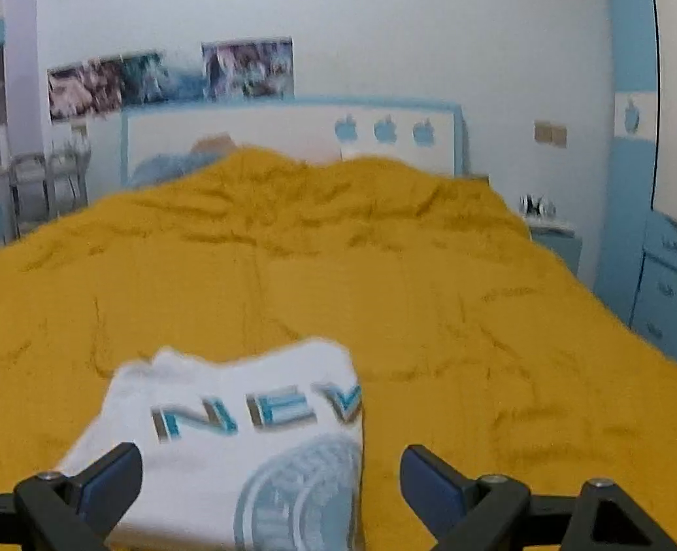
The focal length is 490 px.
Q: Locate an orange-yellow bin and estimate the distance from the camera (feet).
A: I don't see the orange-yellow bin anywhere in the frame.
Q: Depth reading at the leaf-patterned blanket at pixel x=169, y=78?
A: This photo doesn't show any leaf-patterned blanket.
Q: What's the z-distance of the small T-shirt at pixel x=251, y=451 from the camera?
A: 1.1 feet, roughly.
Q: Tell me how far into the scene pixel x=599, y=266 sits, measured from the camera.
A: Approximately 7.5 feet.
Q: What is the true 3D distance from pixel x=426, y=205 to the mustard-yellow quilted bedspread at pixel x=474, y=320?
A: About 3.0 feet apart.
